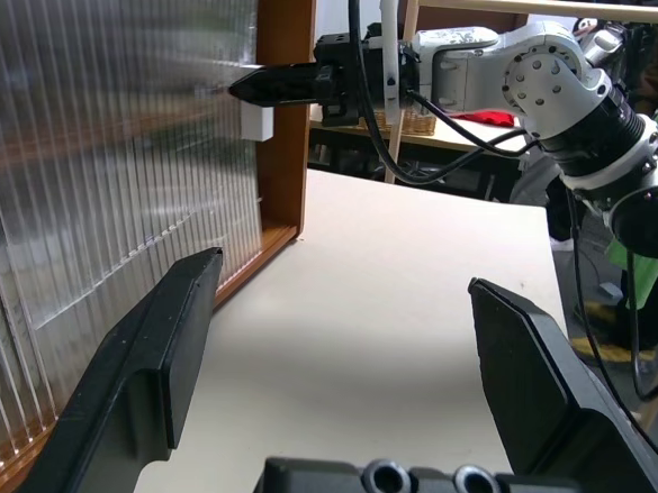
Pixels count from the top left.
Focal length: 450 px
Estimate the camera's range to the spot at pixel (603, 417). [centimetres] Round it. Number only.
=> 7
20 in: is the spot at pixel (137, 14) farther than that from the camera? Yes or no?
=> No.
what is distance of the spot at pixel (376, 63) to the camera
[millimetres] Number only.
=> 291
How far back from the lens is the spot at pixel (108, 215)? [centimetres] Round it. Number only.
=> 23
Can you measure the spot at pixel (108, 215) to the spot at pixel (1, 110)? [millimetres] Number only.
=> 73
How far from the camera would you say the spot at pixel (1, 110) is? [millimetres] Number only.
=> 169
